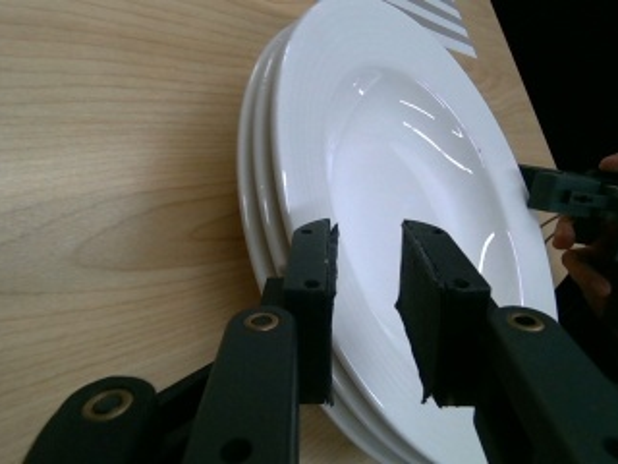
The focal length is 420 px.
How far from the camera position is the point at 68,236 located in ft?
0.42

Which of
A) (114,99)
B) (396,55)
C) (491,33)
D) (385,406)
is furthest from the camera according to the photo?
(491,33)

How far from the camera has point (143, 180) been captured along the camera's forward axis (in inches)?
5.84

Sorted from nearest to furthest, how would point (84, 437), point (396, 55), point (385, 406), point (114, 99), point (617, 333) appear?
point (84, 437) → point (385, 406) → point (114, 99) → point (396, 55) → point (617, 333)

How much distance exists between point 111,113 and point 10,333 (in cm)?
7.6

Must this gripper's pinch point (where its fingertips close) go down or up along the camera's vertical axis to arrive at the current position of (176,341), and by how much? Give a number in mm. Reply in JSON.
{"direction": "down", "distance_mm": 28}

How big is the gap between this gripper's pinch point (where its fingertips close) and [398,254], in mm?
98

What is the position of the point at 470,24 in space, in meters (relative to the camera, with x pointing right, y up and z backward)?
(0.191, 0.246, -0.485)

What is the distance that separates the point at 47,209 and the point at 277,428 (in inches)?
4.27

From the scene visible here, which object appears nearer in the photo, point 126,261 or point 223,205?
point 126,261

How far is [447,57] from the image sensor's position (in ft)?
0.78

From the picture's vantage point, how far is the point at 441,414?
13.2 centimetres

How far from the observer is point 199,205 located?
6.34 inches

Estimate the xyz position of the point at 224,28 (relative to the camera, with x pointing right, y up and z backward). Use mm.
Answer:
(-39, 95, -197)

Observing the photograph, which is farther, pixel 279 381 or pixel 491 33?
pixel 491 33

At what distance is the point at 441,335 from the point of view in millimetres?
75

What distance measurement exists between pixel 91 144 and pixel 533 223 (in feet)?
0.81

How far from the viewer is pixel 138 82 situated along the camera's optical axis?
0.518 feet

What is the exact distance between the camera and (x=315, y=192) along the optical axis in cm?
12.1

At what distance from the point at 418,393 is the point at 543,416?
78mm

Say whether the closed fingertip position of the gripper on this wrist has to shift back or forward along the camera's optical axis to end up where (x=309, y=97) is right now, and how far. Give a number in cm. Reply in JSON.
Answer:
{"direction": "forward", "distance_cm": 3.2}

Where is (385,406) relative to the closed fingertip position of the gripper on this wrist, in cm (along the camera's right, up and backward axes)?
(0.7, -4.3, -0.8)

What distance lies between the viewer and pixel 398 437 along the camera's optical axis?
12.3 centimetres

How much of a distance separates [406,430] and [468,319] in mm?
66

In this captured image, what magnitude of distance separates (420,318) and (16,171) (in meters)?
0.12

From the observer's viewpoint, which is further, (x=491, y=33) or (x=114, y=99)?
(x=491, y=33)

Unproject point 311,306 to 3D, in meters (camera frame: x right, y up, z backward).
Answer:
(0.001, -0.013, -0.076)
